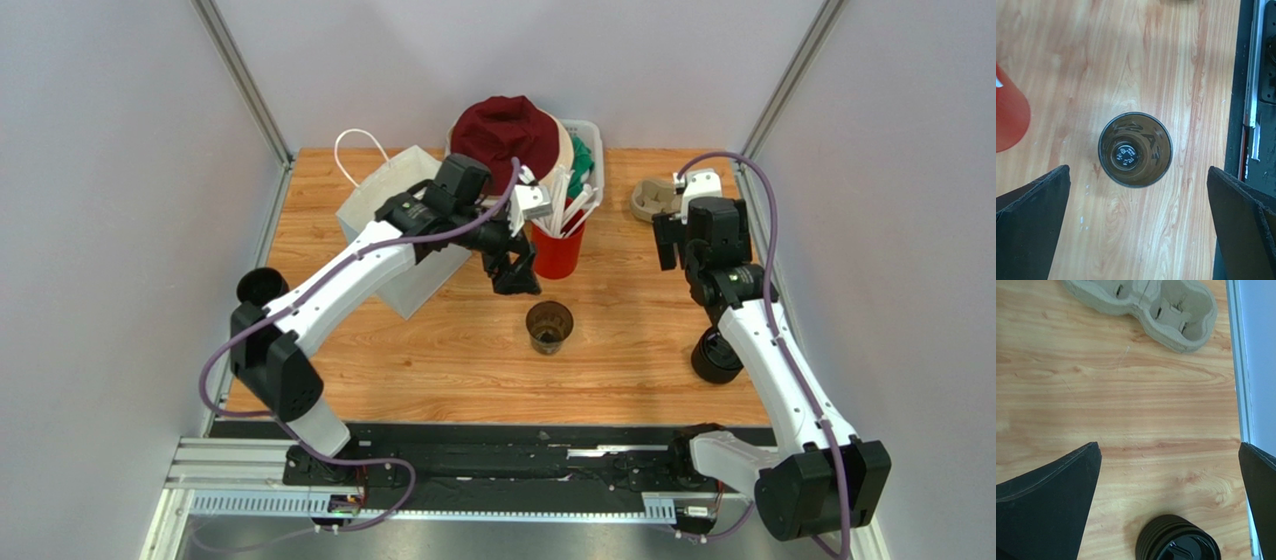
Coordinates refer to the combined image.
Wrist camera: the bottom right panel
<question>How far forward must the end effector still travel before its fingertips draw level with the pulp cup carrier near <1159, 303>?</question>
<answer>~11 in</answer>
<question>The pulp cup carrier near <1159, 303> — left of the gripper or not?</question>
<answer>Yes</answer>
